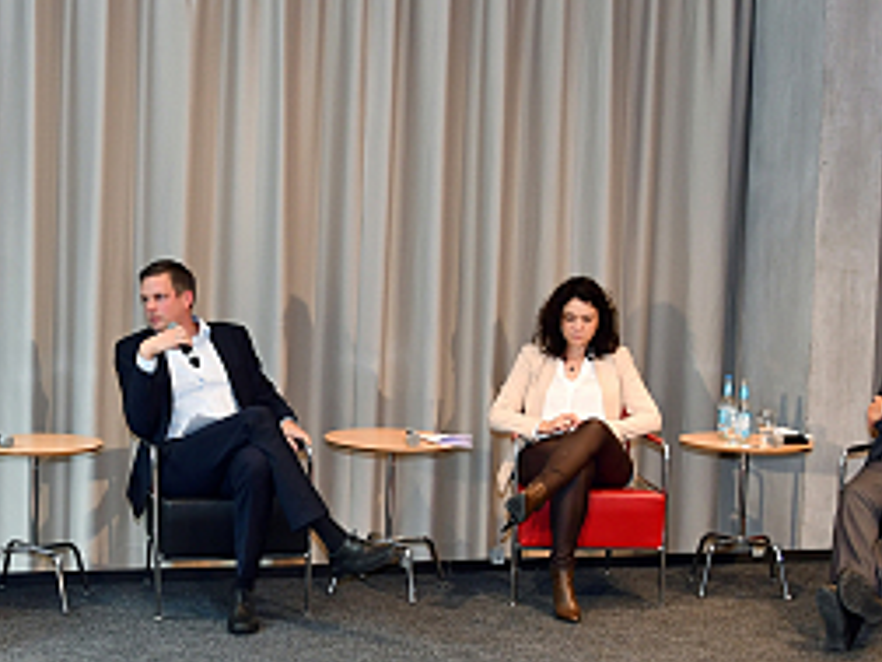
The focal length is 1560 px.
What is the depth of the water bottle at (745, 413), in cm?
564.8
